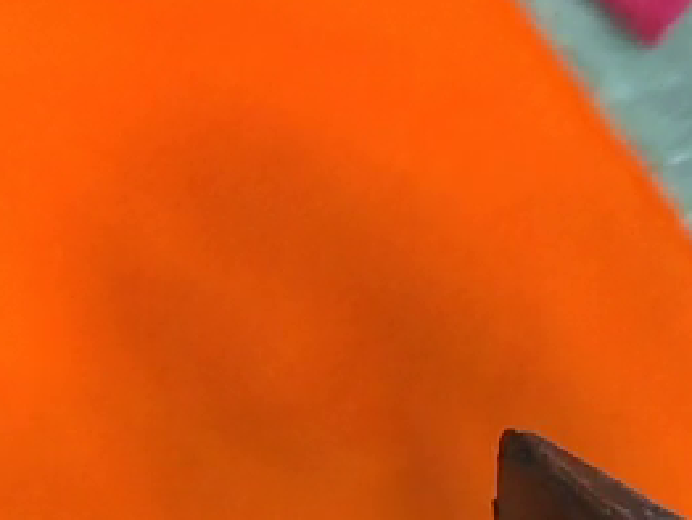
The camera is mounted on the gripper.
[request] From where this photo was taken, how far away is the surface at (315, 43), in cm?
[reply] 25.8 cm
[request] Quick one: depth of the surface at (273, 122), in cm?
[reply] 25.9 cm
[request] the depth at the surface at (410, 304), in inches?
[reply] 10.7 in
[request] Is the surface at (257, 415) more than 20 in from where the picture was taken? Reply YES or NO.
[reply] NO
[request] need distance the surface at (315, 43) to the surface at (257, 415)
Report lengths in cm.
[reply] 9.6 cm
